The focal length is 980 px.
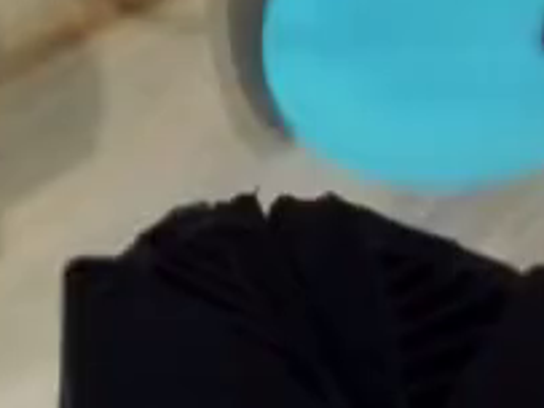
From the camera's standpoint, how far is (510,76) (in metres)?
0.303

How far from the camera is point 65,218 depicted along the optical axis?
0.258 metres

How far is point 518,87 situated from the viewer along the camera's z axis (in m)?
0.306

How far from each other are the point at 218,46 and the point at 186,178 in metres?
0.041

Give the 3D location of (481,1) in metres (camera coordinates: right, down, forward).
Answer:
(0.055, -0.055, 0.282)

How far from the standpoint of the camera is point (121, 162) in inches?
10.48

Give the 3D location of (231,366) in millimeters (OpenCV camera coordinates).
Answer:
(-6, 23, 145)

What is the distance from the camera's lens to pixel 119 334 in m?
0.146

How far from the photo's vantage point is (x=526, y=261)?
1.732 ft

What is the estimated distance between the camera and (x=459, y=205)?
17.31 inches

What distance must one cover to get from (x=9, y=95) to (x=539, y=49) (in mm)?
154

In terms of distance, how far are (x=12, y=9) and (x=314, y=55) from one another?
9.7cm

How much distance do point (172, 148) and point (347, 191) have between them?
102 mm

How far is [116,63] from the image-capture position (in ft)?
0.814

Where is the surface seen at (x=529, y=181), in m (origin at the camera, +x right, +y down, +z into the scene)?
(0.114, -0.011, 0.487)

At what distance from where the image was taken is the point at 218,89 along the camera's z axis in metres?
0.285
